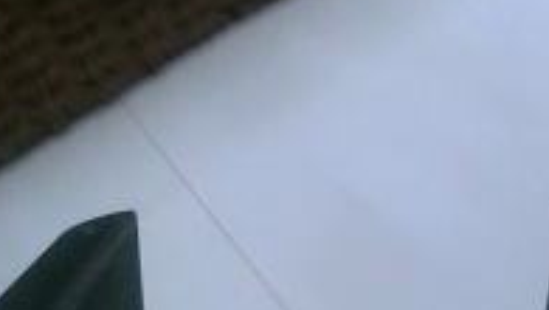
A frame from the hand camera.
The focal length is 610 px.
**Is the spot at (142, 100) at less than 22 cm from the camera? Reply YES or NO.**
NO

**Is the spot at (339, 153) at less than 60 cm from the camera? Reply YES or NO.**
YES

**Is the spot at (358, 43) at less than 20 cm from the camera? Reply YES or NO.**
NO

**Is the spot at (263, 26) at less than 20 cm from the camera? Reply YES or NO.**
NO

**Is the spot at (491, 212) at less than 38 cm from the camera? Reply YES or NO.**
YES

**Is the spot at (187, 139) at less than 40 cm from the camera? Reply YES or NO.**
YES

